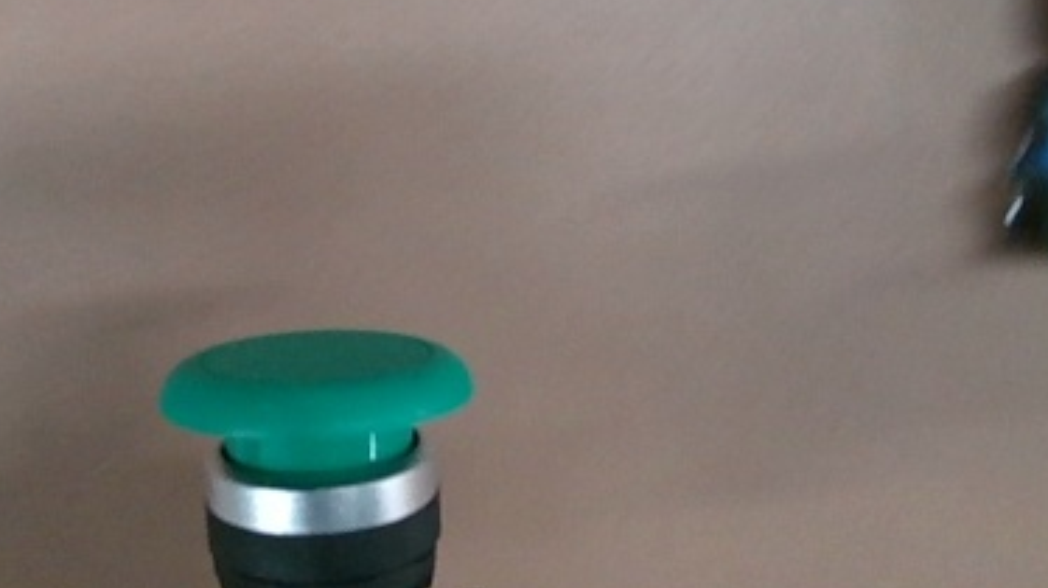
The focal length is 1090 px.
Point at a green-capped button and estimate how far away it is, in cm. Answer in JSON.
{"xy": [312, 407], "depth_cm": 12.4}
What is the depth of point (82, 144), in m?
0.248
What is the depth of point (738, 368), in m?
0.258
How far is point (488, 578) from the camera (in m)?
0.271
